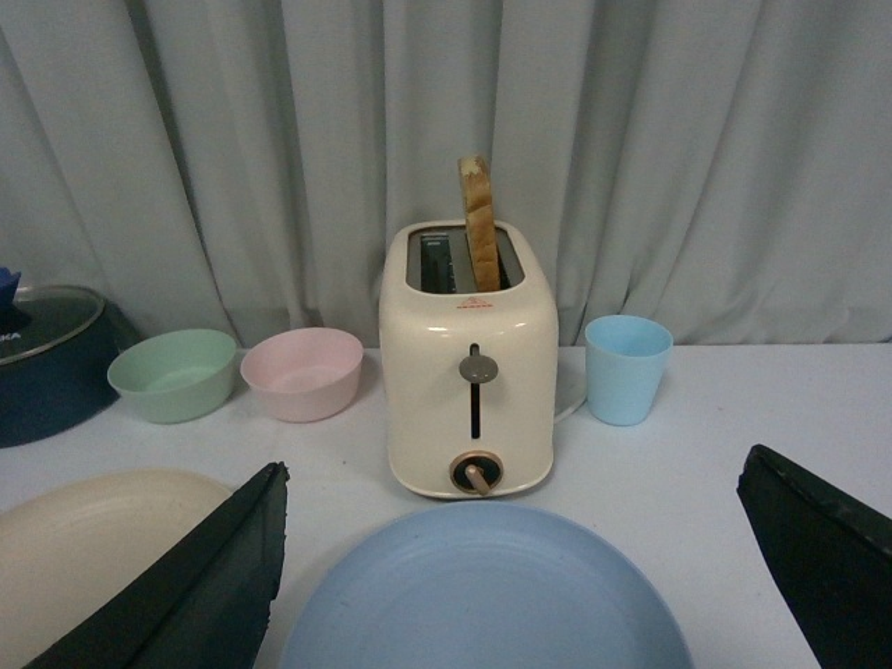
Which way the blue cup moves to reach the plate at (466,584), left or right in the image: left.
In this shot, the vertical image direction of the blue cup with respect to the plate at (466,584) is up.
